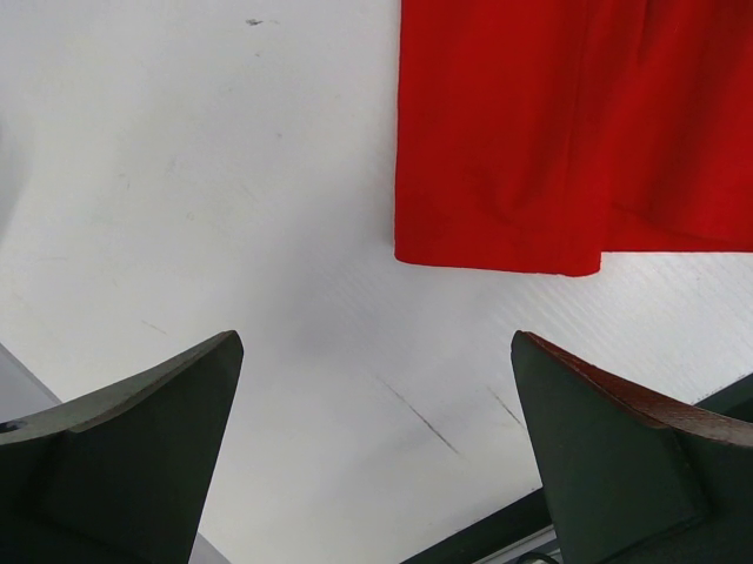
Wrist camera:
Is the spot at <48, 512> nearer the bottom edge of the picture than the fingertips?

yes

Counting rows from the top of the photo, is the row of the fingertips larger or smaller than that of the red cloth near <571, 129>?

larger

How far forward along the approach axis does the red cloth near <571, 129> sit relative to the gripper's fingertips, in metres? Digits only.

0.087

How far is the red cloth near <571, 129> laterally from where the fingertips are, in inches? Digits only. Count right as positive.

3.1

